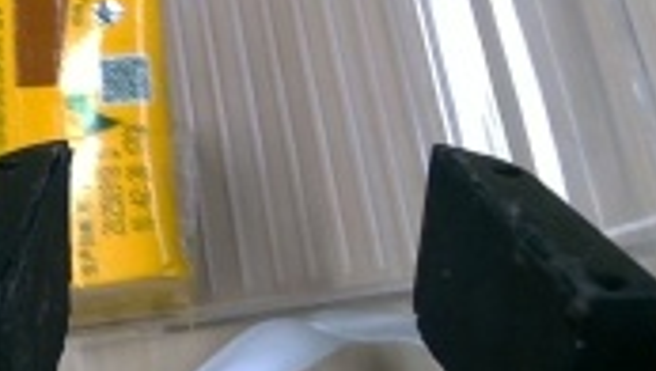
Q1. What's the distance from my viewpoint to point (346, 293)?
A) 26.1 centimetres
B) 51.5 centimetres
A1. A

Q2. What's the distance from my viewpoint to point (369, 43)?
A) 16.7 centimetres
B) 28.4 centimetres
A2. B

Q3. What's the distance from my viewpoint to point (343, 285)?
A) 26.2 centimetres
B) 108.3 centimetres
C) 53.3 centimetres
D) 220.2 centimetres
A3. A

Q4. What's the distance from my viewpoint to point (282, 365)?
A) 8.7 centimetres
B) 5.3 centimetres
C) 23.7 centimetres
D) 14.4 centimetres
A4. C

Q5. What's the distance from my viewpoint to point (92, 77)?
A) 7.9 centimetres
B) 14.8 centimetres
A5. B

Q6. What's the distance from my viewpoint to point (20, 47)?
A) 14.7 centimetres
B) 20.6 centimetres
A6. A

